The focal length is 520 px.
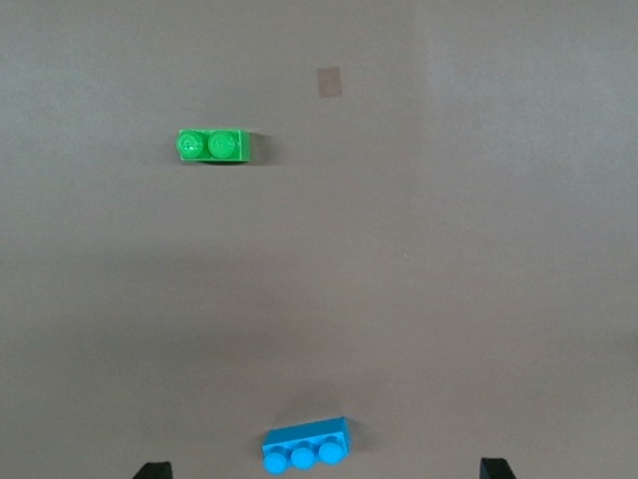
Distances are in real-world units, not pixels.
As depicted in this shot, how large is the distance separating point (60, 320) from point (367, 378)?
364 millimetres

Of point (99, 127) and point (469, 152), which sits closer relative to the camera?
point (469, 152)

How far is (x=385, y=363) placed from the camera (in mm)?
585

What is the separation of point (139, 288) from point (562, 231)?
47.8 cm

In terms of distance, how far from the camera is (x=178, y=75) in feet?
1.87

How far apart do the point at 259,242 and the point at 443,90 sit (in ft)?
0.84

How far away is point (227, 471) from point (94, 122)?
1.415ft

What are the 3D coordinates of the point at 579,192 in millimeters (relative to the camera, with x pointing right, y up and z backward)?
(281, 51, -539)

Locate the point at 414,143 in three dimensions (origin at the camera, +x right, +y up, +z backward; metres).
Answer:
(0.102, 0.102, -0.551)

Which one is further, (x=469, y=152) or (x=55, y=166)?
(x=55, y=166)

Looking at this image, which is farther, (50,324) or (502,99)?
(50,324)

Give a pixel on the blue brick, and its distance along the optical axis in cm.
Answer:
[306, 443], 56.9 cm

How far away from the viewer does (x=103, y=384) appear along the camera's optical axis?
625 millimetres

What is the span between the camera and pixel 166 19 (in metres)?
0.56

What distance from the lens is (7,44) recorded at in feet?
1.92

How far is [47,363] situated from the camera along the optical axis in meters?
0.63

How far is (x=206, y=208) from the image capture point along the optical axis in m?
0.58

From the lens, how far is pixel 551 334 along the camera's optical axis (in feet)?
1.84

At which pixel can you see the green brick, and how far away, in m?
(214, 147), 0.524 m
